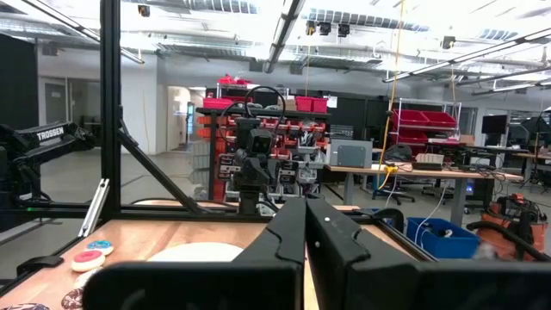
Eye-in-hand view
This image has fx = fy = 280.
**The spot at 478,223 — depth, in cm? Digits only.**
231.3

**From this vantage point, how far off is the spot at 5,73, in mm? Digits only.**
2156

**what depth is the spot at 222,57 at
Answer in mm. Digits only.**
5024

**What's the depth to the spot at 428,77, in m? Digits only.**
5.154

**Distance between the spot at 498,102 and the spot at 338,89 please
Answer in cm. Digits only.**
300.4

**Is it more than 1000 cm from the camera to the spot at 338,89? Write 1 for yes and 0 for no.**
0

